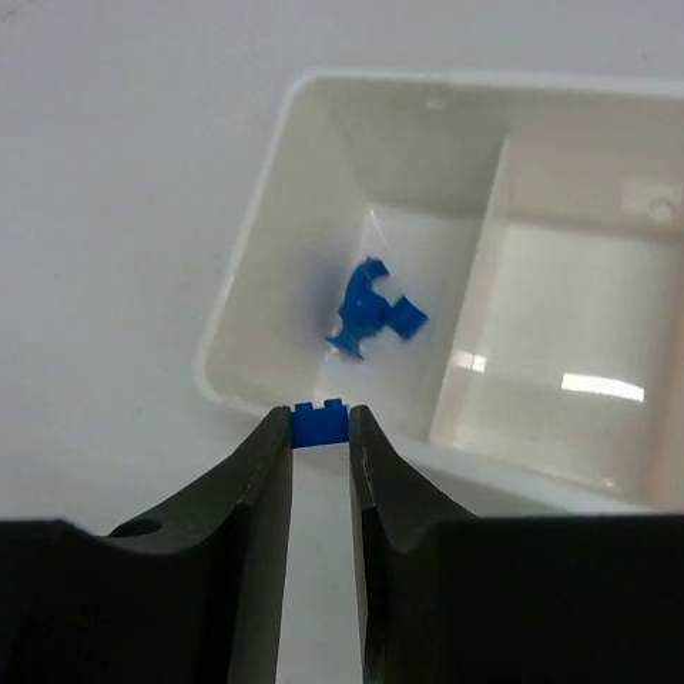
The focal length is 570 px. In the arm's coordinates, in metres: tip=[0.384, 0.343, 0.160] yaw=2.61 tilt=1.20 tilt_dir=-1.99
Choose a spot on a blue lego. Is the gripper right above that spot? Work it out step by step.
Blue lego: at (321, 422)
Going straight down, the gripper lands at: (322, 418)
Offset right in the picture ≈ 0.002 m
Offset up in the picture ≈ -0.002 m
Picture right, in the arm's axes = (cos(yaw), sin(yaw)) = (cos(2.61), sin(2.61)) = (-0.862, 0.507)
Picture up, in the arm's axes = (-sin(yaw), cos(yaw)) = (-0.507, -0.862)
Move = offset right × picture right + offset up × picture up = 0.002 × (-0.862, 0.507) + (-0.002) × (-0.507, -0.862) = (-0.001, 0.003) m
Goal = tip + move = (0.384, 0.343) + (-0.001, 0.003) = (0.383, 0.346) m
Distance to move = √((-0.001)² + 0.003²) = 0.003 m
Lined up (within 0.02 m)? 0.003 < 0.02, so yes
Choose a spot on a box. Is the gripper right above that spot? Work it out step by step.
Box: at (418, 235)
Going straight down, the gripper lands at: (322, 418)
Offset right in the picture ≈ 0.010 m
Offset up in the picture ≈ 0.119 m
Picture right, in the arm's axes = (cos(yaw), sin(yaw)) = (cos(2.61), sin(2.61)) = (-0.862, 0.507)
Picture up, in the arm's axes = (-sin(yaw), cos(yaw)) = (-0.507, -0.862)
Move = offset right × picture right + offset up × picture up = 0.010 × (-0.862, 0.507) + 0.119 × (-0.507, -0.862) = (-0.069, -0.098) m
Goal = tip + move = (0.384, 0.343) + (-0.069, -0.098) = (0.315, 0.245) m
Distance to move = √((-0.069)² + (-0.098)²) = 0.120 m
Lined up (within 0.02 m)? 0.120 ≥ 0.02, so no
